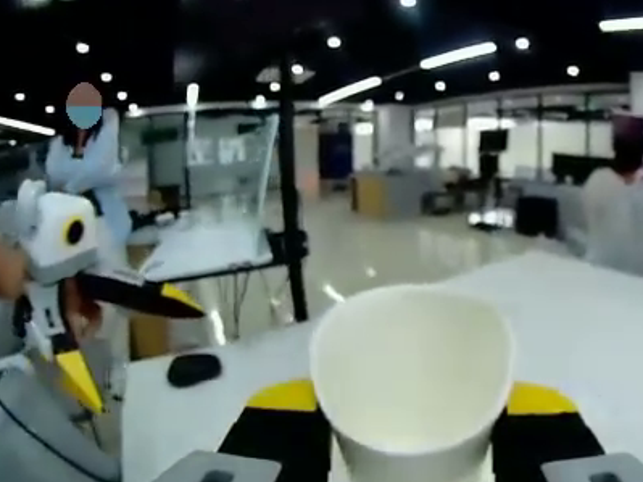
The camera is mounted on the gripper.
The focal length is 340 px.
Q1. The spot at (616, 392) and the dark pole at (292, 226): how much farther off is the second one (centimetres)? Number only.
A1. 45.1

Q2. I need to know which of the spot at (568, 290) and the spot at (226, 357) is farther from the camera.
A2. spot at (568, 290)

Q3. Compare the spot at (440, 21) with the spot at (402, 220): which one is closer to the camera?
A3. spot at (440, 21)

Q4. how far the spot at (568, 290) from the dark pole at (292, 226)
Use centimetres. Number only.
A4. 67.8

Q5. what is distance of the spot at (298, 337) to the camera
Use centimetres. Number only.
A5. 62.6

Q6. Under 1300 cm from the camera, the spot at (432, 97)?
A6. yes

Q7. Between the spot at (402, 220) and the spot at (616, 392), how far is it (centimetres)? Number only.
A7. 523.5

